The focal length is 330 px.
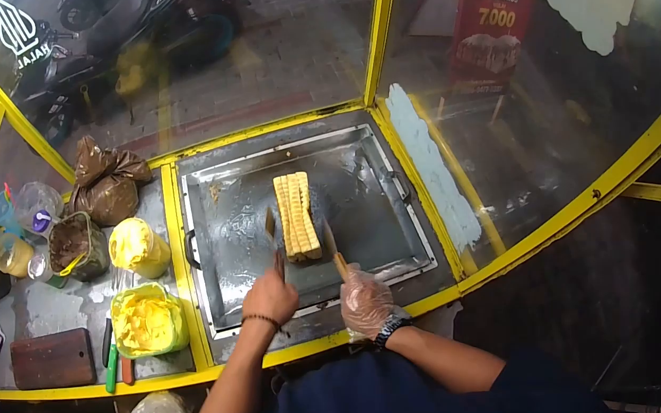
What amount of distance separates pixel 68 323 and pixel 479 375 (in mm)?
898

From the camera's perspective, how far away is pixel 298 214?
691mm

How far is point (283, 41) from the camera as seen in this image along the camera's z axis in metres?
2.280

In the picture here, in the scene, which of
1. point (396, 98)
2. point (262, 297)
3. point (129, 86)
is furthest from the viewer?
point (129, 86)

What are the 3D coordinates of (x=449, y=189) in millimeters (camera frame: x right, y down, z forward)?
(254, -37, 662)

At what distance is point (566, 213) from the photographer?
1.140ft

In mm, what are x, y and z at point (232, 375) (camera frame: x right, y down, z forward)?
(-133, 236, 397)

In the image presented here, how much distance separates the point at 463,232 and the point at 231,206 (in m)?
0.538

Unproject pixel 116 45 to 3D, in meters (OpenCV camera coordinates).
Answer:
(-1.211, -0.946, 1.413)

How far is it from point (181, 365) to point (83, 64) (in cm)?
197.5

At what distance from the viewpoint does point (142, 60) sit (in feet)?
2.831

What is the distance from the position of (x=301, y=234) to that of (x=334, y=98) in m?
1.539

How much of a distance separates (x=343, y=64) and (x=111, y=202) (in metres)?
1.910

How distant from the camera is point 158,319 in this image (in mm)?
594

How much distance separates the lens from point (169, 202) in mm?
758

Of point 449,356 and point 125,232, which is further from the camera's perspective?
point 125,232

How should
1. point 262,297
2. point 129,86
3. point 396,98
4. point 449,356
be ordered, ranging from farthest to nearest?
point 129,86 → point 396,98 → point 262,297 → point 449,356

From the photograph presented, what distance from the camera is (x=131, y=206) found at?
0.718 m

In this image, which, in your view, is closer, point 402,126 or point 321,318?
point 321,318

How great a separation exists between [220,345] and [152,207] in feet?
1.294

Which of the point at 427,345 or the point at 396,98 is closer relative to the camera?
the point at 427,345

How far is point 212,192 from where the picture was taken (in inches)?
30.47

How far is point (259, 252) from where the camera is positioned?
2.387 ft
